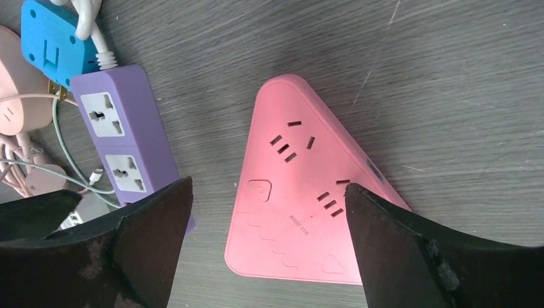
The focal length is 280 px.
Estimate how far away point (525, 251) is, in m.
0.043
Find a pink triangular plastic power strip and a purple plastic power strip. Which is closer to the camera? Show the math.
Pink triangular plastic power strip: at (289, 239), depth ≈ 17.4 cm
Purple plastic power strip: at (121, 83), depth ≈ 19.6 cm
Compare the depths: 17.4 < 19.6
Closer: pink triangular plastic power strip
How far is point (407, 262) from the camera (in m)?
0.080
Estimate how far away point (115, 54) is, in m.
0.218
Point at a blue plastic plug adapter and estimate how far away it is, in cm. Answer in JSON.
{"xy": [61, 54], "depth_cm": 21.6}
